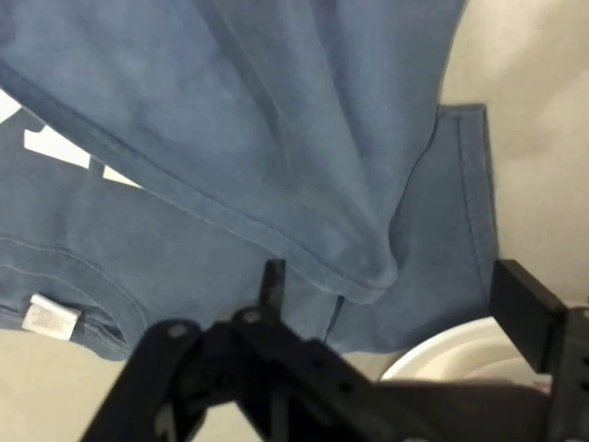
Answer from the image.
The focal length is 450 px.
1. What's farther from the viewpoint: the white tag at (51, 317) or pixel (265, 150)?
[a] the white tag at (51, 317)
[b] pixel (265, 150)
[a] the white tag at (51, 317)
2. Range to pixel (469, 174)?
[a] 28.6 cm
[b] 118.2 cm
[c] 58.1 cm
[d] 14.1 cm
[a] 28.6 cm
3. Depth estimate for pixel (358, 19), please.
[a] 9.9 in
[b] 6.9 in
[a] 9.9 in
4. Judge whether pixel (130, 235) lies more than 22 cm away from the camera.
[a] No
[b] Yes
[b] Yes
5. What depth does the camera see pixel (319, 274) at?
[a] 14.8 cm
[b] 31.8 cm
[b] 31.8 cm
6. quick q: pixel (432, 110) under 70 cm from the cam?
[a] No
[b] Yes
[b] Yes
